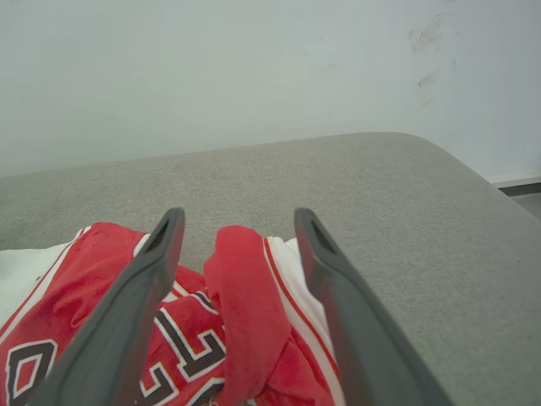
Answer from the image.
1. What distance separates the point at [251, 384] from the camera?
A) 3.4 centimetres B) 7.1 centimetres C) 30.8 centimetres D) 14.8 centimetres
D) 14.8 centimetres
2. What's the depth to the point at [303, 355]?
A) 42.0 centimetres B) 17.3 centimetres C) 65.5 centimetres D) 27.0 centimetres
B) 17.3 centimetres
3. Could you work out the distance between the point at [34, 30] and the point at [303, 355]?
A) 34.0 centimetres B) 63.7 centimetres C) 18.1 centimetres
B) 63.7 centimetres
